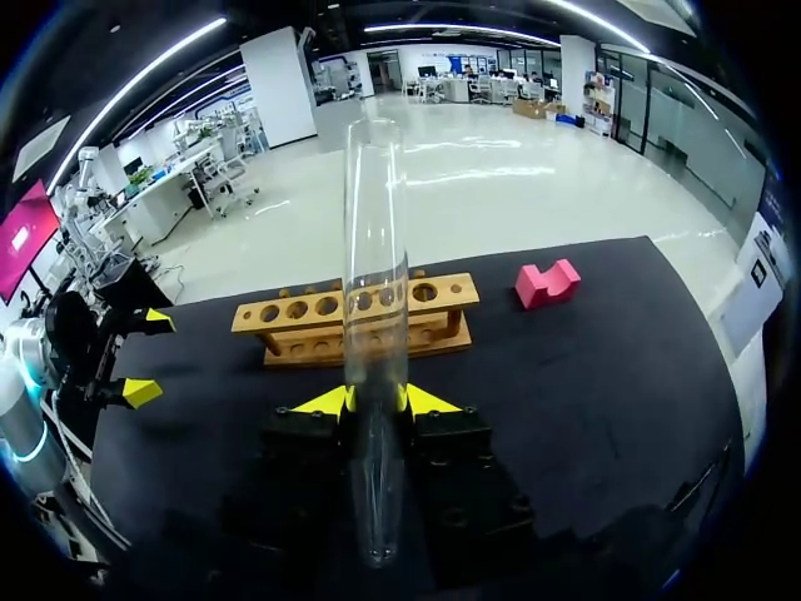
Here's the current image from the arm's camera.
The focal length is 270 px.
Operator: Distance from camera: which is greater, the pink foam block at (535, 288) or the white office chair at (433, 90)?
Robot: white office chair
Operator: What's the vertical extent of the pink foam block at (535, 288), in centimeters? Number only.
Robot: 3.7
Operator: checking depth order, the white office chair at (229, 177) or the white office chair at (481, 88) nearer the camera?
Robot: white office chair at (229, 177)
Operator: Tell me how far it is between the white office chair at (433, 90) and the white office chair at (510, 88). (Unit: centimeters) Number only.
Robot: 190.4
